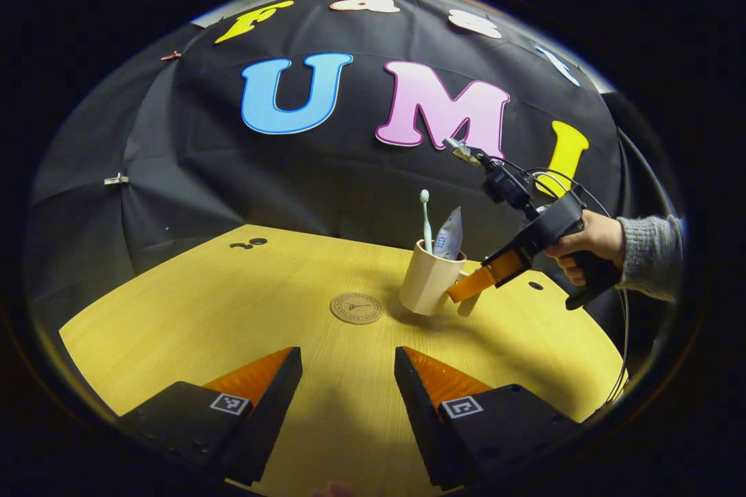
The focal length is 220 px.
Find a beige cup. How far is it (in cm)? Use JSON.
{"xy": [423, 281], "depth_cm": 28.5}
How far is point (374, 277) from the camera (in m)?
0.478
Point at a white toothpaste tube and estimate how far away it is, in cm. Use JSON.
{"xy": [450, 238], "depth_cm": 27.2}
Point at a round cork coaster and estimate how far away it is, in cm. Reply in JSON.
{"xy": [356, 308], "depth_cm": 36.0}
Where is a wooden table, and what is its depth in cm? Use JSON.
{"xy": [222, 310], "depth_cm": 29.7}
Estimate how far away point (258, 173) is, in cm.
58.2
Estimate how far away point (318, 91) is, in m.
0.422
